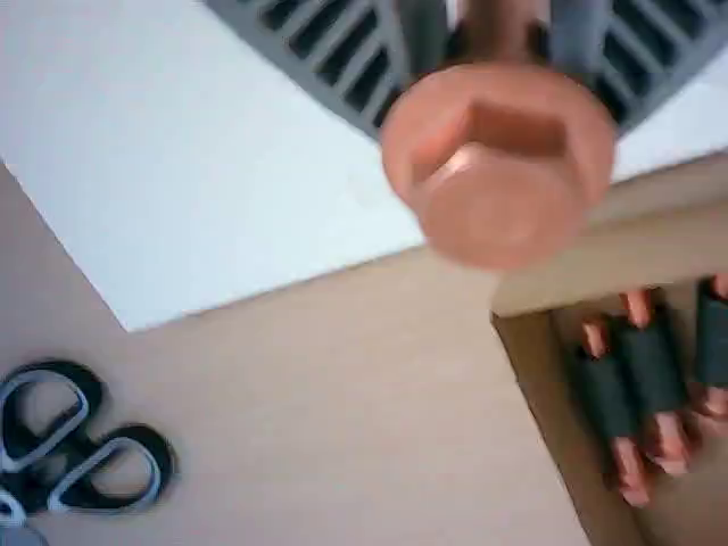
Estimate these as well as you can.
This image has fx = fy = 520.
Looking through the camera, the surface at column 146, row 373 is about 0.272 metres away.
The distance between the camera and the surface at column 231, row 408 comes out to 0.273 metres.
From the look of it, the surface at column 198, row 403 is 0.273 metres from the camera.
Looking through the camera, the surface at column 46, row 437 is about 0.255 metres away.
From where the picture was taken, the surface at column 393, row 479 is about 0.268 metres away.
The camera is separated from the surface at column 36, row 379 by 0.260 metres.
